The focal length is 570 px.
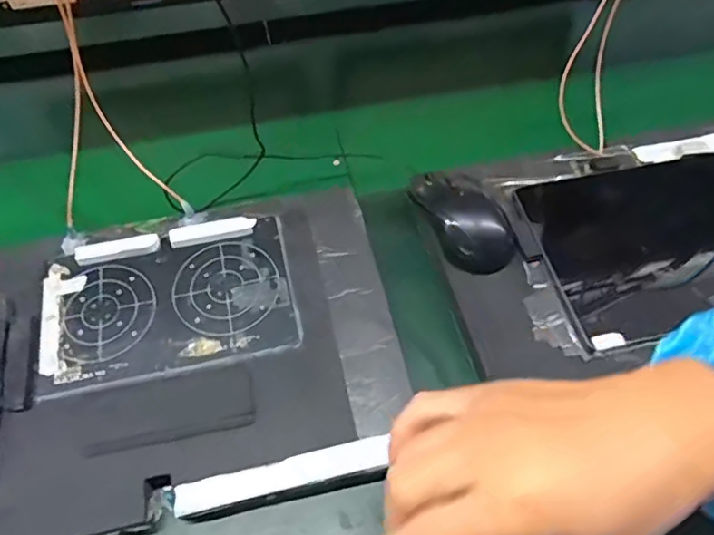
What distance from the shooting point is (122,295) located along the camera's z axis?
1.548ft

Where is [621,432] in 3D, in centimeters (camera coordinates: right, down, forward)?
(11.5, 7.2, 25.4)

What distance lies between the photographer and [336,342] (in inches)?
17.98

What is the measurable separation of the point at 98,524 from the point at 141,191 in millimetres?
315

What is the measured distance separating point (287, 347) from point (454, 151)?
298 millimetres

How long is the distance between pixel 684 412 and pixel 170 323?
1.184ft

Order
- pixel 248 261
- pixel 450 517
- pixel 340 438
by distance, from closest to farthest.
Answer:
pixel 450 517 → pixel 340 438 → pixel 248 261

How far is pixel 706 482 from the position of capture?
24.4cm

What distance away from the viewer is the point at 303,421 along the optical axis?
42.3 centimetres

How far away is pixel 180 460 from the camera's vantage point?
407 mm

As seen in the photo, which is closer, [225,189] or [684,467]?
[684,467]

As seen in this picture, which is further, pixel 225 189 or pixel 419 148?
pixel 419 148

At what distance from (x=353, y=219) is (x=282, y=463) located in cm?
22.4

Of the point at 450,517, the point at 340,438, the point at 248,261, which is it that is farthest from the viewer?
the point at 248,261

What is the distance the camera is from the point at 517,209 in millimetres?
525

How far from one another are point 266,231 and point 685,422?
0.352 metres

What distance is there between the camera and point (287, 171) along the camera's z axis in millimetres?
604

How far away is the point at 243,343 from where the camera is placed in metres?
0.452

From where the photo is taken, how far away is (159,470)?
403 millimetres

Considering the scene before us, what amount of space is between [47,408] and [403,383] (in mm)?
271

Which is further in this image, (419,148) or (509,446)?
(419,148)

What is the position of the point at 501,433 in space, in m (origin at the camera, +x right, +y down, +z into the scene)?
(0.063, 0.073, 0.253)

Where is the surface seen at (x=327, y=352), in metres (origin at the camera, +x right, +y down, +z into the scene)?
(-0.024, 0.068, 0.452)
